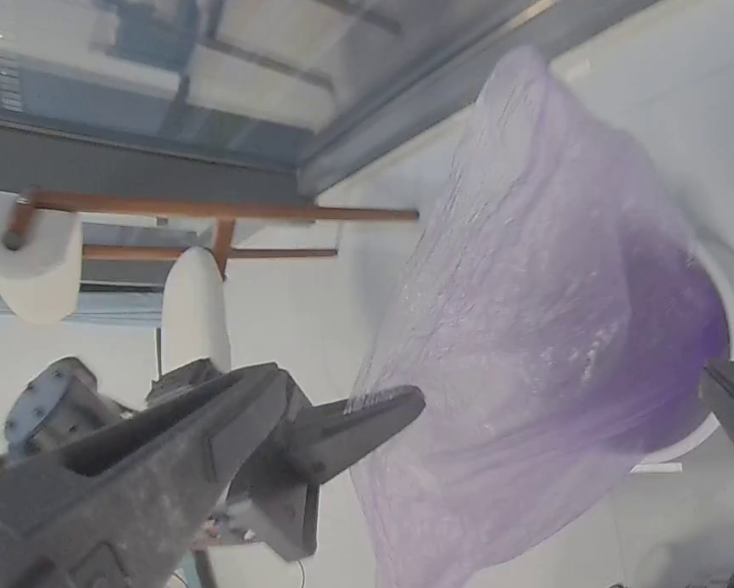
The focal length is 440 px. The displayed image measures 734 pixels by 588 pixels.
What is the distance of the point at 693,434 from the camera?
0.934 ft

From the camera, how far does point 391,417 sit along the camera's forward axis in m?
0.233

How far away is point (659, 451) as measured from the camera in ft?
1.002

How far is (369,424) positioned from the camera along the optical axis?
0.231m

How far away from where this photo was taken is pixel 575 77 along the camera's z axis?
0.565 meters
